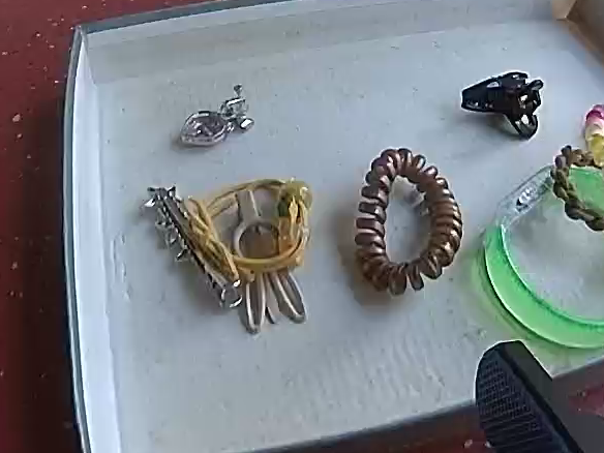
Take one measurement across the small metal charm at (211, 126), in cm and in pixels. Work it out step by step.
Physical span ≈ 3.2 cm
Endpoints: (185, 144), (246, 104)
Span in the image = √((246 - 185)² + (144 - 104)²) = 73 px
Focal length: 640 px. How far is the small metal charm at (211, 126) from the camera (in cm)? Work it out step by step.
Depth = focal length × physical span / span in the image = 640 × 3.2 / 73 = 28.1 cm
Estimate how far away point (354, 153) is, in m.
0.266
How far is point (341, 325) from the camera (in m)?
0.211
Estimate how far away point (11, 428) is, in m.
0.197
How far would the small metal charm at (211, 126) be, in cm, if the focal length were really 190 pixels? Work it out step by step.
Depth = focal length × physical span / span in the image = 190 × 3.2 / 73 = 8.3 cm
